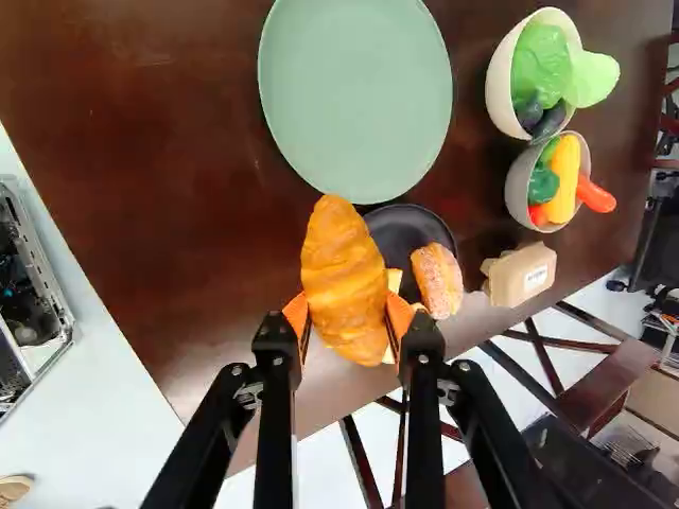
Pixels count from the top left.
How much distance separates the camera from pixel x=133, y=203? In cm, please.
26 cm
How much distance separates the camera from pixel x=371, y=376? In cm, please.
46 cm
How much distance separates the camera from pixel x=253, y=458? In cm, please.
41 cm
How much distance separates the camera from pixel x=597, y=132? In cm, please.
51 cm
